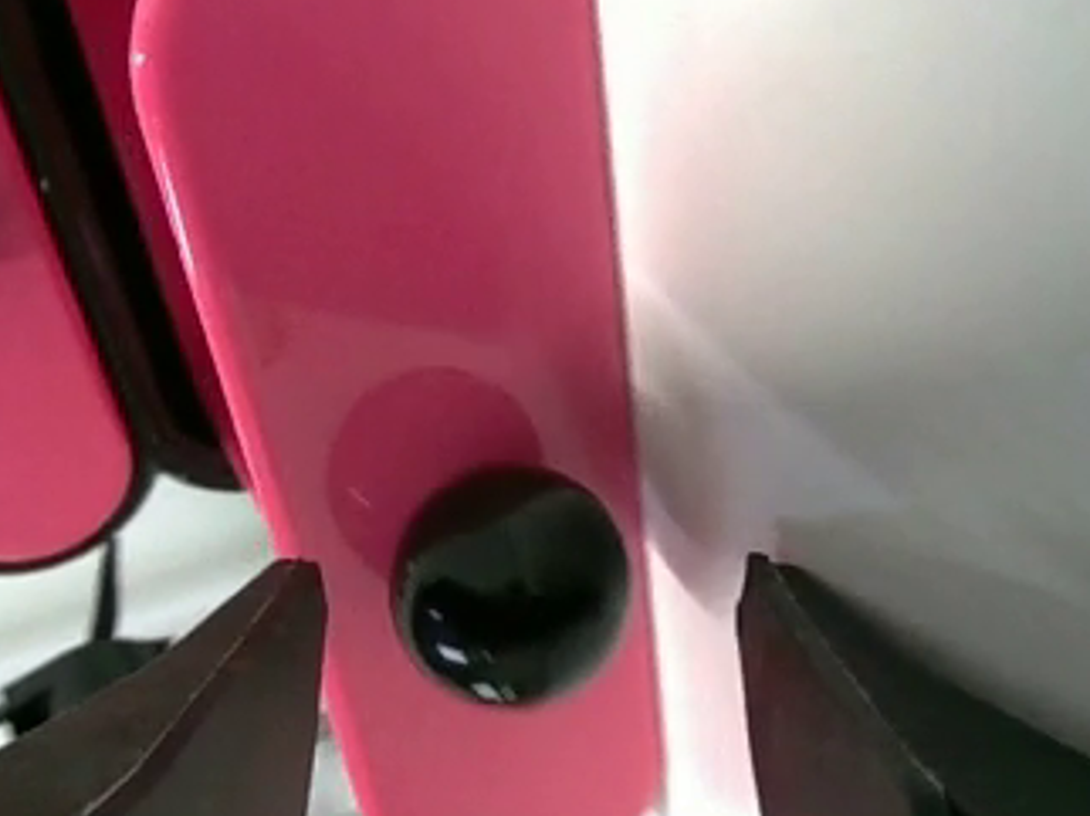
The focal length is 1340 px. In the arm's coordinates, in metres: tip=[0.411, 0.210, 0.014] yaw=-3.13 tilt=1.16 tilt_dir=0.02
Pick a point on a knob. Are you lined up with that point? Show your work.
Knob: at (509, 577)
Spot straight below the gripper: (531, 589)
Offset right in the picture ~ -0.002 m
Offset up in the picture ~ 0.001 m
Picture right, in the arm's axes = (cos(yaw), sin(yaw)) = (cos(-3.13), sin(-3.13)) = (-1.000, -0.012)
Picture up, in the arm's axes = (-sin(yaw), cos(yaw)) = (0.012, -1.000)
Move = offset right * picture right + offset up * picture up = -0.002 * (-1.000, -0.012) + 0.001 * (0.012, -1.000) = (0.002, -0.001) m
Target = tip + move = (0.411, 0.210) + (0.002, -0.001) = (0.413, 0.209) m
Distance to move = sqrt(0.002**2 + (-0.001)**2) = 0.002 m
Lined up (within 0.02 m)? 0.002 < 0.02, so yes
